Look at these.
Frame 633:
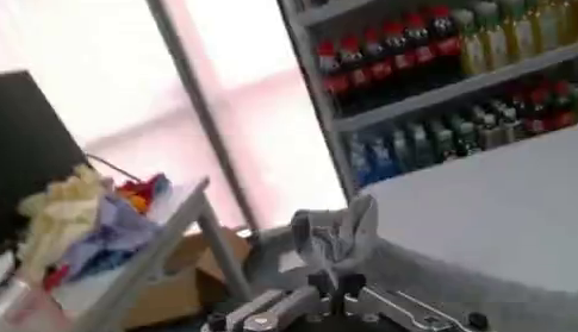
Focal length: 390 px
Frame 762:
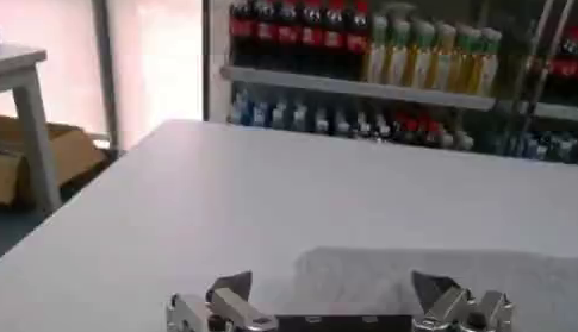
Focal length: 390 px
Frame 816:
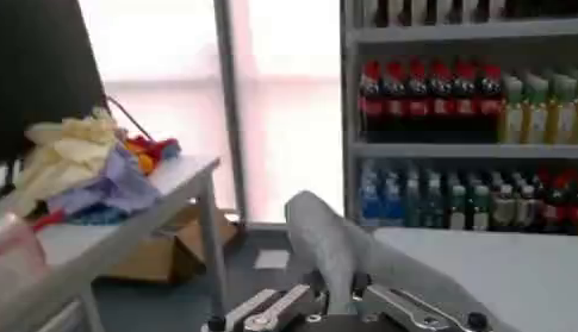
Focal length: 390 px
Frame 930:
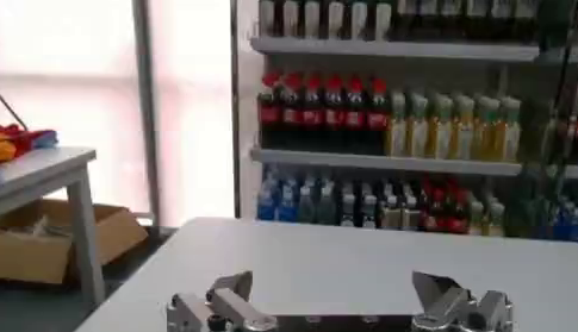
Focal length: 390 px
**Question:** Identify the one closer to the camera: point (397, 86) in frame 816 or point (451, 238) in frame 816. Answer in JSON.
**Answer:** {"value": "point (451, 238) in frame 816"}

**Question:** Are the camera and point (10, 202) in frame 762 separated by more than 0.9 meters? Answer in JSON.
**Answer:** {"value": true}

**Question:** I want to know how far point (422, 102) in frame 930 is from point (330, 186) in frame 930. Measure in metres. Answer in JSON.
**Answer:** {"value_m": 0.42}

